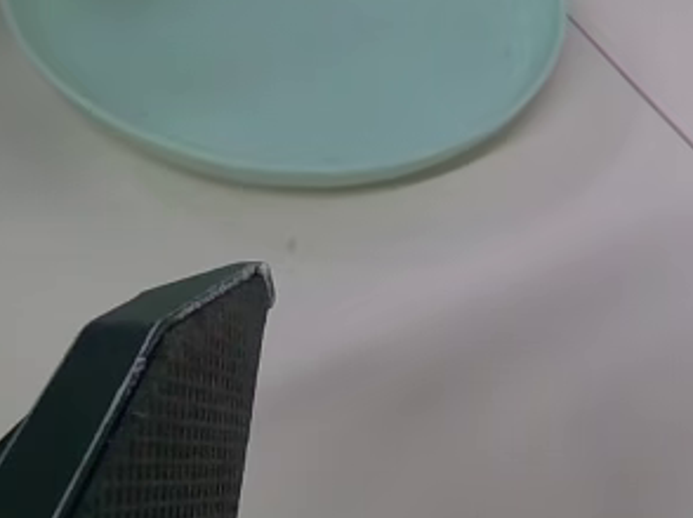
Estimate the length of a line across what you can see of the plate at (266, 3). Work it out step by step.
Actual size ≈ 20.2 cm
Opposite edges: (3, 3), (562, 3)
Size in pixels = 562 - 3 = 559 px
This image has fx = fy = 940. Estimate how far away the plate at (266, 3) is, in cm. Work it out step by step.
Depth = focal length · actual size / size in pixels = 940 · 20.2 / 559 = 34.0 cm
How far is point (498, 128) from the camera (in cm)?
31.9
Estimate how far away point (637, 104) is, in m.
0.35
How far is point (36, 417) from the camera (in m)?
0.07
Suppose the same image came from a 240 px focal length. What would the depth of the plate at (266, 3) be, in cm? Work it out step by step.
Depth = focal length · actual size / size in pixels = 240 · 20.2 / 559 = 8.7 cm
